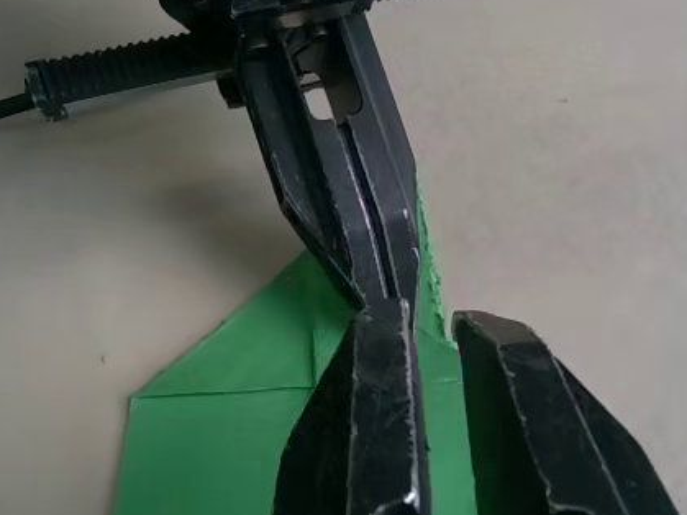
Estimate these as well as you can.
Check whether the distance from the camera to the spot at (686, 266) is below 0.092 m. no
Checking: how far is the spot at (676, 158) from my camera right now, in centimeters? The distance between the lens and the spot at (676, 158) is 19.4 cm.
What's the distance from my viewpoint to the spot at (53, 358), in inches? The distance from the camera to the spot at (53, 358) is 6.5 in.
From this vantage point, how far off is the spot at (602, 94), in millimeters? The spot at (602, 94) appears at a camera distance of 213 mm.
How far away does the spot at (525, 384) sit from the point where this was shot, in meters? The spot at (525, 384) has a depth from the camera of 0.072 m.
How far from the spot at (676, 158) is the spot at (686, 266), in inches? The spot at (676, 158) lies at a distance from the spot at (686, 266) of about 1.7 in.
